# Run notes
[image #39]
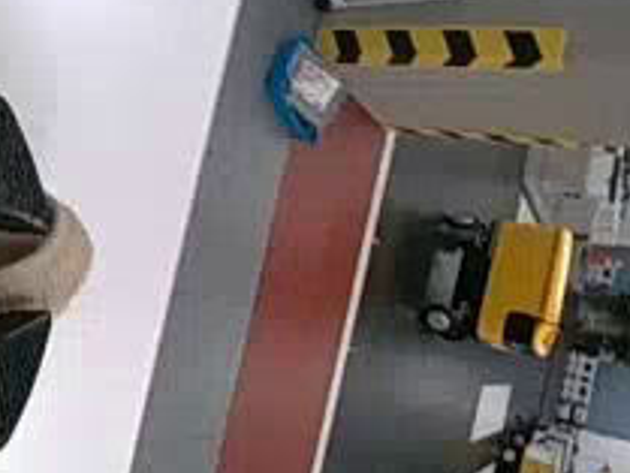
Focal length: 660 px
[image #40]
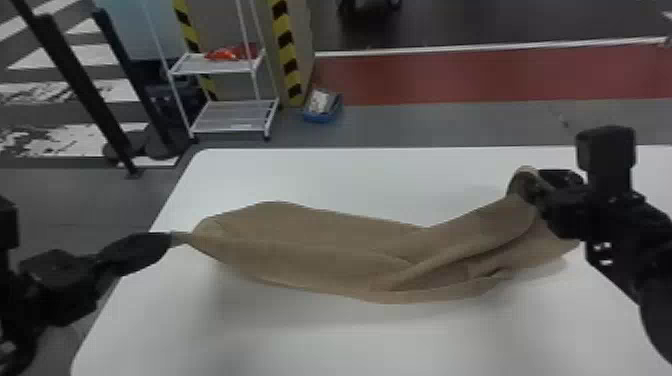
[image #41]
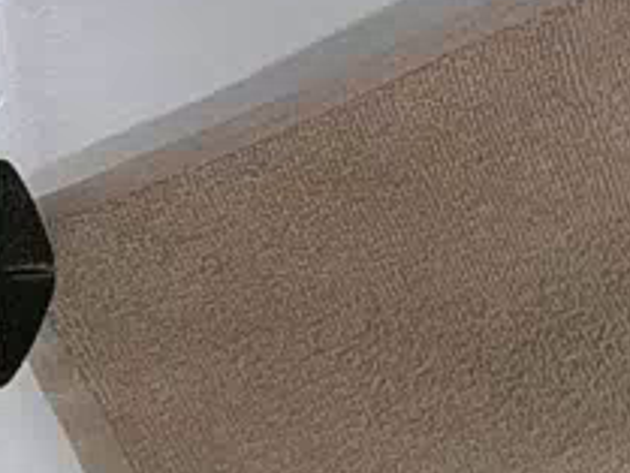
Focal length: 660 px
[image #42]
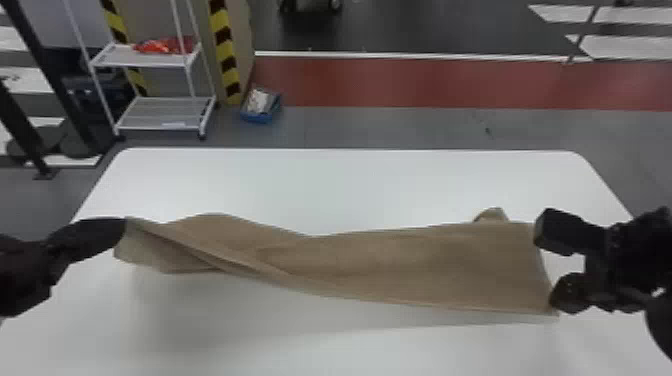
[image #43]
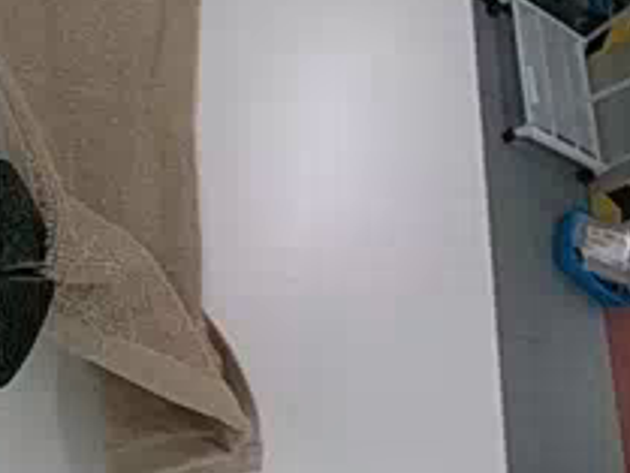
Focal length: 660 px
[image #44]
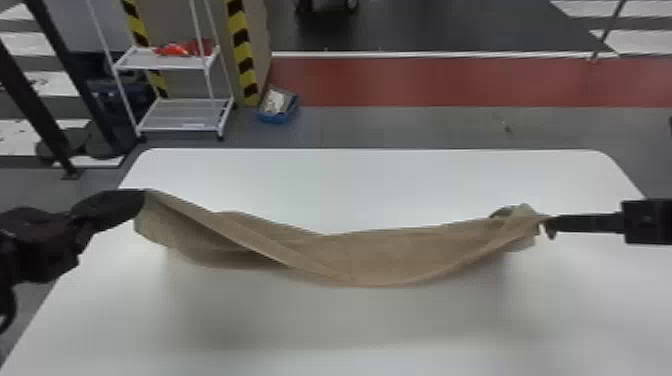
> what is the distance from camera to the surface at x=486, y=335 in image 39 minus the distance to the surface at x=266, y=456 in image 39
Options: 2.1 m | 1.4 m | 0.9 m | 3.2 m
1.4 m
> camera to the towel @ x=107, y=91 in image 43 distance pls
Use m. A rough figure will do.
0.3 m
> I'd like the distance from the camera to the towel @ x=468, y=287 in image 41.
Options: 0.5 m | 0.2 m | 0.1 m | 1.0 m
0.2 m
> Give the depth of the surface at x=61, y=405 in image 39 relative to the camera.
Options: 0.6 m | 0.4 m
0.4 m
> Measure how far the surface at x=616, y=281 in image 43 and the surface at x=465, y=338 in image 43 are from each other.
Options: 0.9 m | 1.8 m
1.8 m
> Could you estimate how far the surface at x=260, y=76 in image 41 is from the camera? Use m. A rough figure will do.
0.2 m
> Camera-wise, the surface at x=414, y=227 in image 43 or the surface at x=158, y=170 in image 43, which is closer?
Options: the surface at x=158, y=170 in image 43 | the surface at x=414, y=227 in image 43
the surface at x=158, y=170 in image 43
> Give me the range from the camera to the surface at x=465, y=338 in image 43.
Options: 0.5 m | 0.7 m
0.5 m
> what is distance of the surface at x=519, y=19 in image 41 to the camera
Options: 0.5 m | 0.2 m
0.2 m
